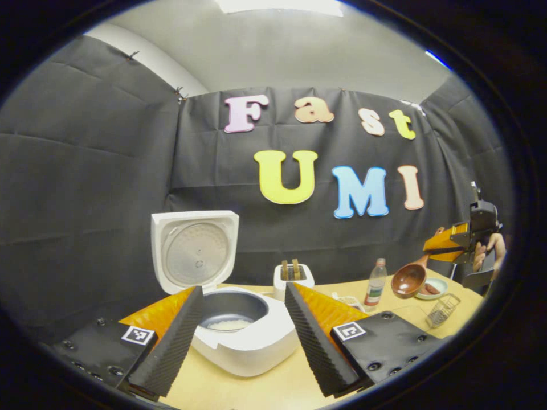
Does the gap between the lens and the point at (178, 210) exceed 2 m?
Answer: No.
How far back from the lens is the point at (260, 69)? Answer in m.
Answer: 2.01 m.
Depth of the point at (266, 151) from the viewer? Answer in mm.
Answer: 998 mm.
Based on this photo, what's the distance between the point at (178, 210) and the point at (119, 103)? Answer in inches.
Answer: 32 in.
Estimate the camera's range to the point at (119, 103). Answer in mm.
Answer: 541 mm.
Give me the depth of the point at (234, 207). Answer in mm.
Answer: 981 mm.
